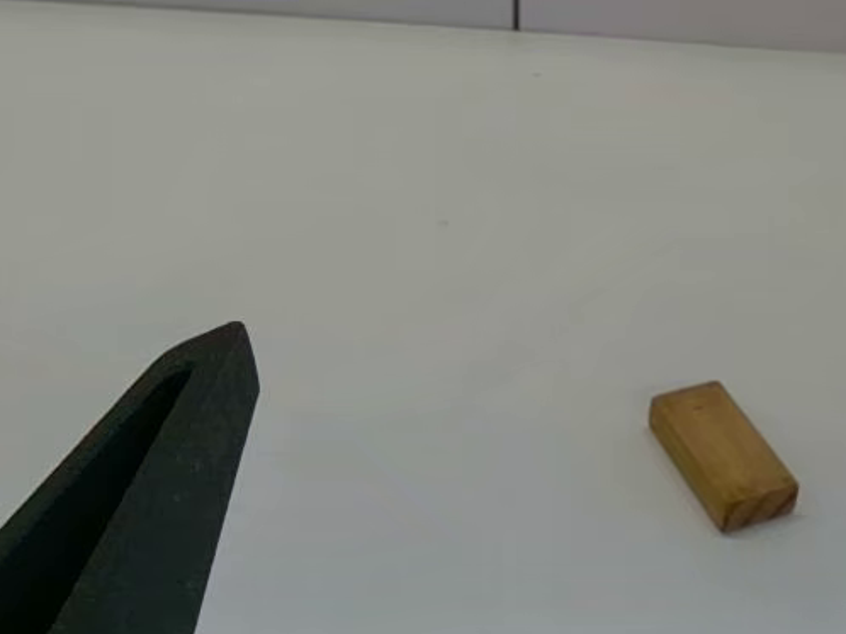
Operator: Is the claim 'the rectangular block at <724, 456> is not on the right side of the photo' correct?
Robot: no
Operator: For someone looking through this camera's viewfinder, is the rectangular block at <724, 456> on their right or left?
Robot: right
